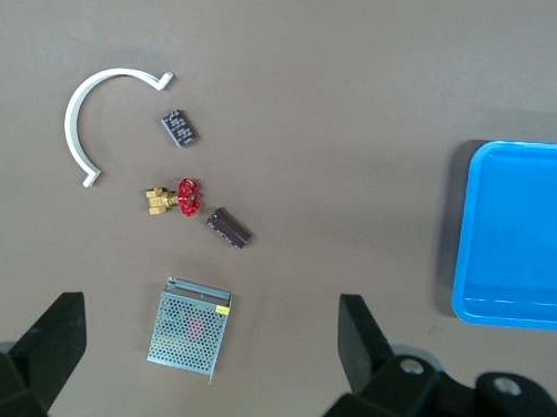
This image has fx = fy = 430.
Report the depth value at the red handwheel located at (189, 192).
[1] 76.3 inches [2] 41.9 inches [3] 23.0 inches
3

What's the lateral misalignment of the red handwheel located at (189, 192) relative to the jaws?
[1] 2.3 inches right [2] 2.3 inches left
2

